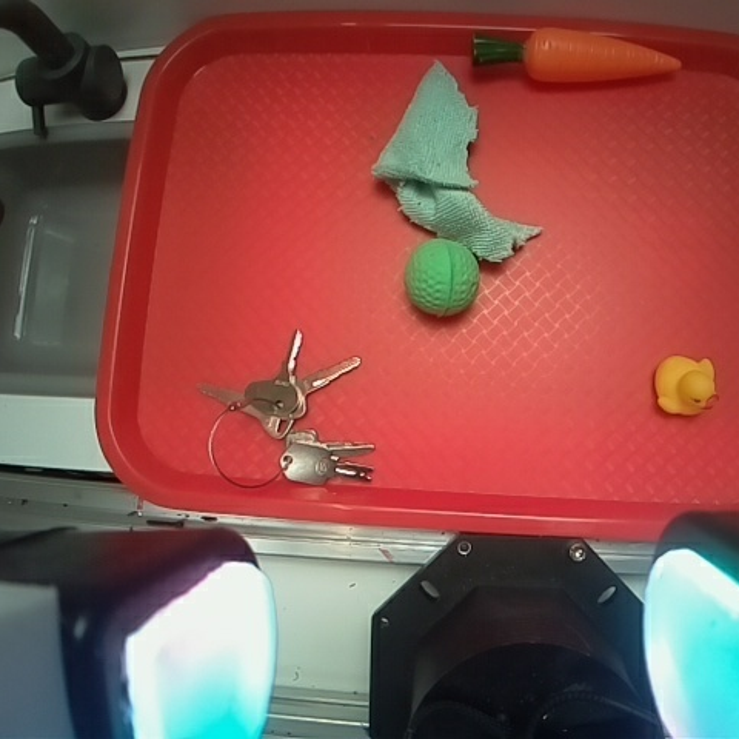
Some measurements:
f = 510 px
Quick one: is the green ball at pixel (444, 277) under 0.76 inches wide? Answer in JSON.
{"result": false}
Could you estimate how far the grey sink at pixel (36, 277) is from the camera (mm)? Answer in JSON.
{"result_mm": 324}
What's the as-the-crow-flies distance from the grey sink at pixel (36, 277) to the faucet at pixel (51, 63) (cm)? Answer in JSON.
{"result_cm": 13.9}
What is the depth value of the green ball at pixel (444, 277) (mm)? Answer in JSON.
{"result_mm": 283}
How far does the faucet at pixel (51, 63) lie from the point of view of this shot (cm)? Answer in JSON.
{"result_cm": 29.0}
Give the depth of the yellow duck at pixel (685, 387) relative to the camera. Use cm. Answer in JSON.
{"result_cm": 28.5}
